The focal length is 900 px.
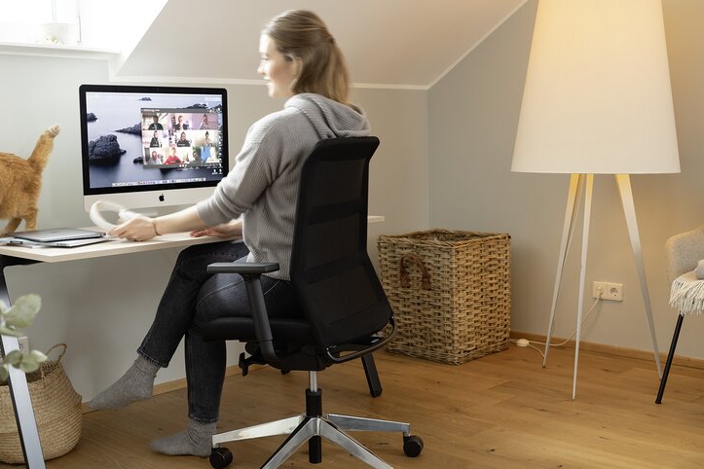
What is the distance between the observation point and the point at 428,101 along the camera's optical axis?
4.36 meters

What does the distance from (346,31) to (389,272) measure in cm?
103

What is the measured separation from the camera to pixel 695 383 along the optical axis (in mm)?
3376

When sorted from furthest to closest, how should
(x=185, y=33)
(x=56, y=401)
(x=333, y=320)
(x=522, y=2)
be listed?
1. (x=522, y=2)
2. (x=185, y=33)
3. (x=56, y=401)
4. (x=333, y=320)

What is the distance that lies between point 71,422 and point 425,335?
5.17 feet

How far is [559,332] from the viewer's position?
4045 mm

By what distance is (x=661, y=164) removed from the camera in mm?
3123

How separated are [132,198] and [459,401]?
1332 millimetres

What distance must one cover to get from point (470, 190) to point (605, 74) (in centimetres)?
123

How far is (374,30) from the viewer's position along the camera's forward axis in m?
3.67

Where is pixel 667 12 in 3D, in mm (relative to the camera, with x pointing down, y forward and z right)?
(-888, 3615, 1258)

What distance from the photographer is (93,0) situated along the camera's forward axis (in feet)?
10.4

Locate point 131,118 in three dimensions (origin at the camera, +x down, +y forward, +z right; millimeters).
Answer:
(-363, 2776, -686)

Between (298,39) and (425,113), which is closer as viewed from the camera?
(298,39)

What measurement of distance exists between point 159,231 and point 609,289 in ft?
6.97

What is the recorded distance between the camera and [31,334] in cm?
294

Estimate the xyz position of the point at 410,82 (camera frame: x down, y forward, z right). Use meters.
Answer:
(-0.72, 4.23, 0.27)

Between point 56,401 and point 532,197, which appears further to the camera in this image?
point 532,197

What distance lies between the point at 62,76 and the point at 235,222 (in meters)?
0.82

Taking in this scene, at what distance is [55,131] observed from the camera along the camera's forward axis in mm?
2727

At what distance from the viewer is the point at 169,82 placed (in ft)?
10.8

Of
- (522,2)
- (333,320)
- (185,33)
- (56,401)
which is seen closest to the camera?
(333,320)

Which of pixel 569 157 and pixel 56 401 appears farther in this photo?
pixel 569 157
